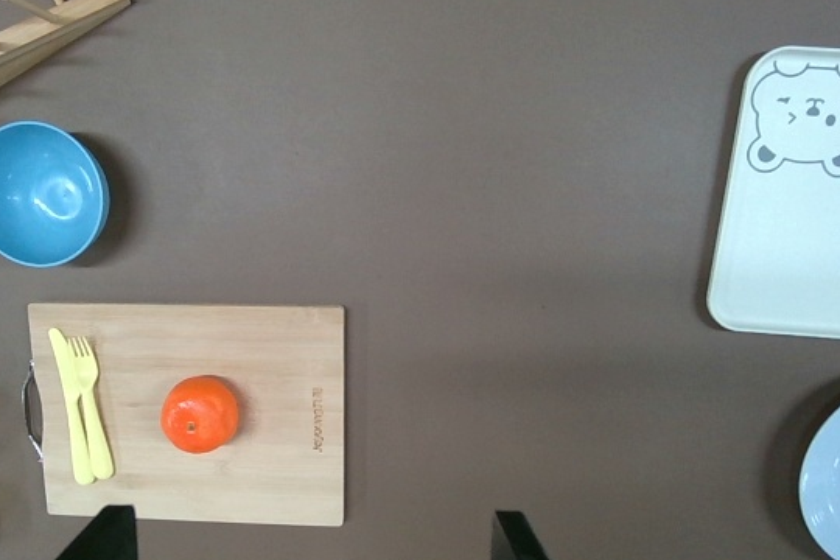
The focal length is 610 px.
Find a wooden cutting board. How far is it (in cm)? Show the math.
Position in the image: (277, 473)
Edge pixels: (42, 412), (343, 416)
Apparent size = √((343 − 42)² + (416 − 412)²) = 301 px
True size ≈ 32.4 cm
Depth = focal length × true size ÷ apparent size = 610 × 32.4 ÷ 301 = 65.7 cm
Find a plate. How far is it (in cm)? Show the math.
Position in the image: (778, 266)
Edge pixels: (777, 50), (777, 333)
Apparent size = 333 − 50 = 283 px
True size ≈ 26.8 cm
Depth = focal length × true size ÷ apparent size = 610 × 26.8 ÷ 283 = 57.8 cm
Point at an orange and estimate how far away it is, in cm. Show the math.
Position in the image: (201, 403)
Edge pixels: (164, 432), (235, 396)
Apparent size = √((235 − 164)² + (432 − 396)²) = 80 px
True size ≈ 7.5 cm
Depth = focal length × true size ÷ apparent size = 610 × 7.5 ÷ 80 = 57.2 cm
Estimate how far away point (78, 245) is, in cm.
59.2
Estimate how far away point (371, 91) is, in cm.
58.1
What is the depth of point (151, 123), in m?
0.597
